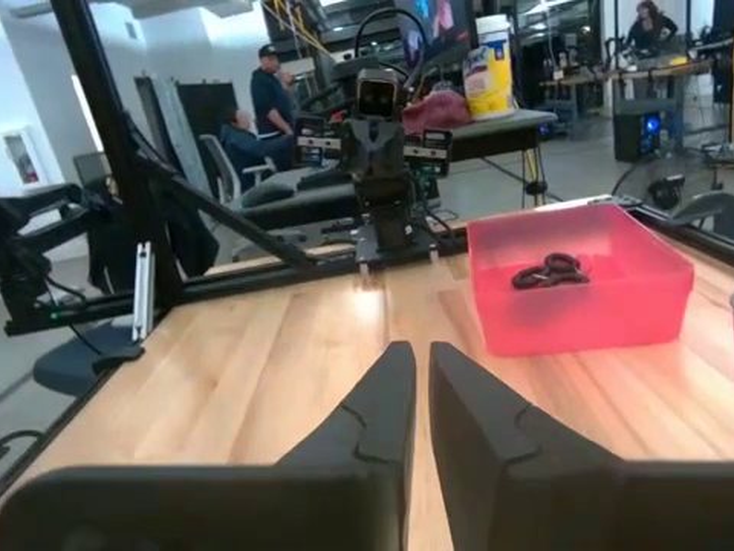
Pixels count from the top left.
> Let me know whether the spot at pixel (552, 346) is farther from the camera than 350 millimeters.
yes
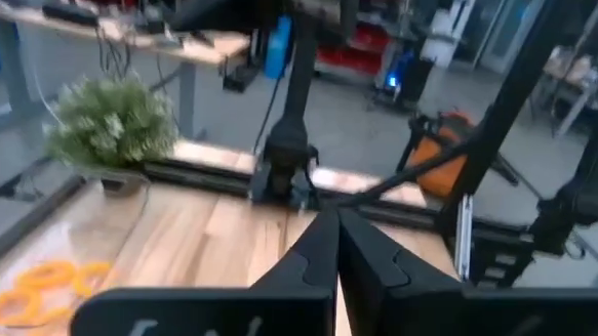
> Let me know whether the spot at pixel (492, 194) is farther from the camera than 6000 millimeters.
no
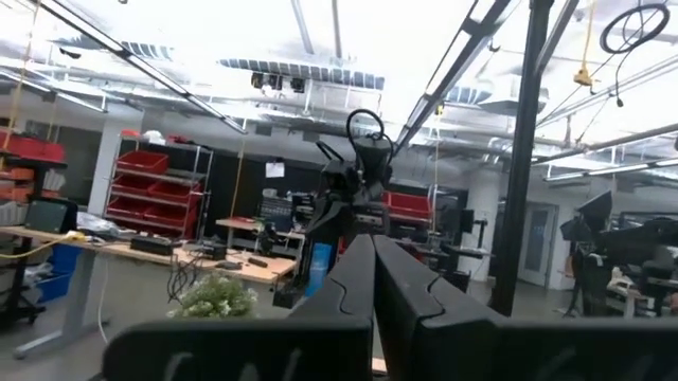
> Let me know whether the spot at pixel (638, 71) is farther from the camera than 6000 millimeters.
no
